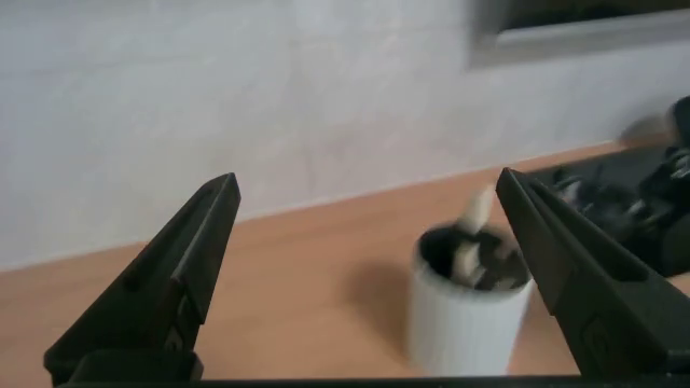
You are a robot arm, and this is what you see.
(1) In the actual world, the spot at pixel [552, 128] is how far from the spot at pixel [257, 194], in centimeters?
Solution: 88.2 cm
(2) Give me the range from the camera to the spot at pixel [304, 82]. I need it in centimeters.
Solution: 76.2 cm
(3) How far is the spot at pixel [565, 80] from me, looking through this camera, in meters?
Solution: 0.971 m
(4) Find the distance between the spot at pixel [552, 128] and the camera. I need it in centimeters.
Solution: 104.9 cm
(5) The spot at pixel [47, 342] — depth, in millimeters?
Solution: 569 mm
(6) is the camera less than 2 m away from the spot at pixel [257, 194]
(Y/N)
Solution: Y
